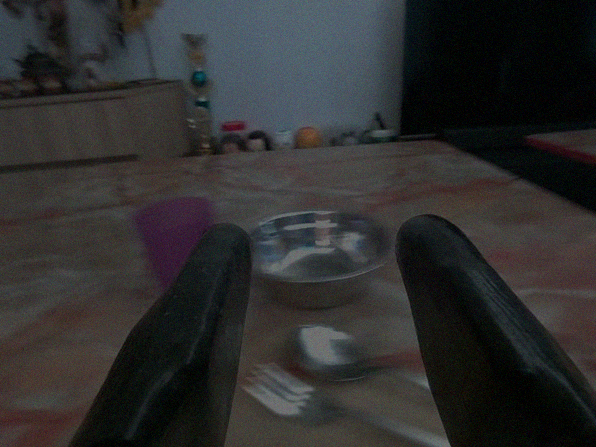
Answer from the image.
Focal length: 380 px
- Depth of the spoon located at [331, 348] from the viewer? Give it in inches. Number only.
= 10.3
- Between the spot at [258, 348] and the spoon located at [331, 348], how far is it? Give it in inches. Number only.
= 2.5
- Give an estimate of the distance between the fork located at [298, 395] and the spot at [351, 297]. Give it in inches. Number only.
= 4.0
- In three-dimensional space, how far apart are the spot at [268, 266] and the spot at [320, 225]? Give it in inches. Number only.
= 2.8
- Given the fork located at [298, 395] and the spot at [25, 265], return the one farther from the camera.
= spot at [25, 265]
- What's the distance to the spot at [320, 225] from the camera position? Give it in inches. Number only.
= 15.3
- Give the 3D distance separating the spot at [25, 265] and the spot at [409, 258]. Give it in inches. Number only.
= 20.1
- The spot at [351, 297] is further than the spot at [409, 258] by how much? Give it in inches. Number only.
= 9.0
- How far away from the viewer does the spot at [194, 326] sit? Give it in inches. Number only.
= 2.4
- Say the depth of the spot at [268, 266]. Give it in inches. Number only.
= 14.3
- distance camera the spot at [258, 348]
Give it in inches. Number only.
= 11.5
